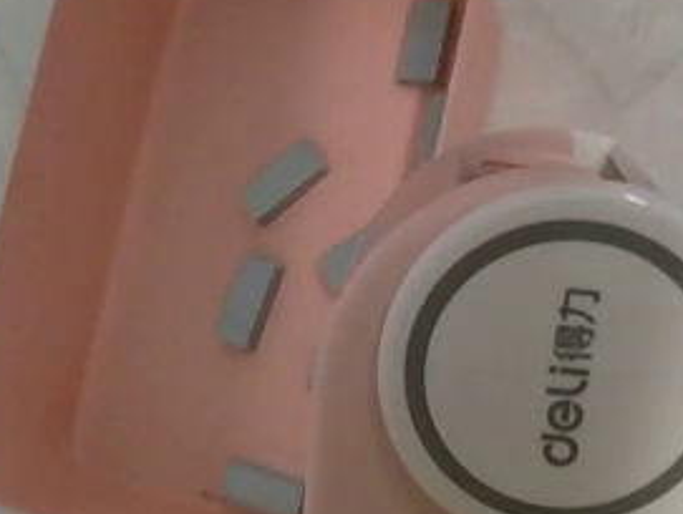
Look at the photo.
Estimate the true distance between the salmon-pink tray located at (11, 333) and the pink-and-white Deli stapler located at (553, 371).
26.6 centimetres.
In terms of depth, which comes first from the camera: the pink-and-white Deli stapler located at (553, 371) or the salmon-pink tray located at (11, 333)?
The pink-and-white Deli stapler.
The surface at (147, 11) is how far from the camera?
33.6 centimetres.
